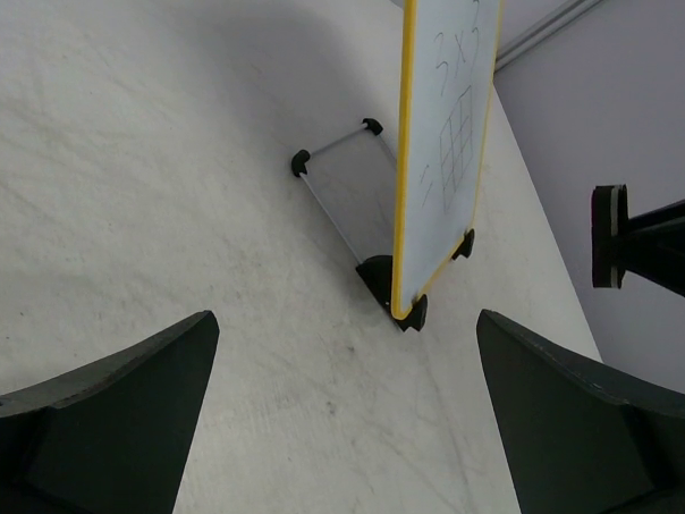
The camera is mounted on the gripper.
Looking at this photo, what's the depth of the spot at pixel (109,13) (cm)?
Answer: 29.5
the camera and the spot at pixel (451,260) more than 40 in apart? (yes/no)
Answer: No
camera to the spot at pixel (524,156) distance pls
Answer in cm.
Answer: 88.4
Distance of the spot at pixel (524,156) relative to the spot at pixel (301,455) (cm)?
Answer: 79.4
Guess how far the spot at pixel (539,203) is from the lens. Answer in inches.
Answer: 31.8
